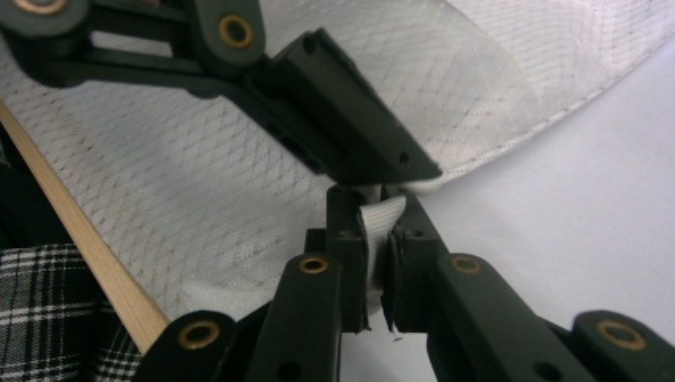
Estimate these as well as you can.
Not the pixel distance, the real one: how far is pixel (632, 255) from pixel (554, 319), in cm? Leave out the unit. 4.1
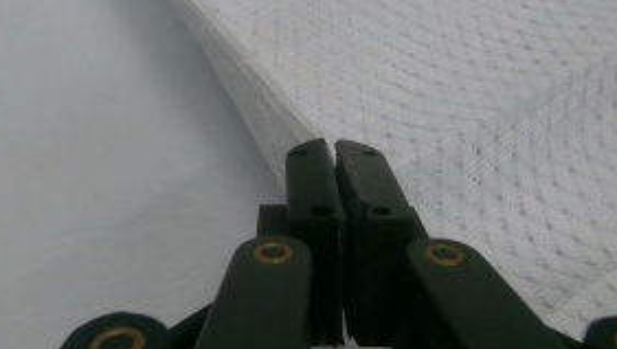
Not the pixel distance, the real one: how far is pixel (457, 273) from pixel (159, 47), in cm? Leave out the unit. 11.2
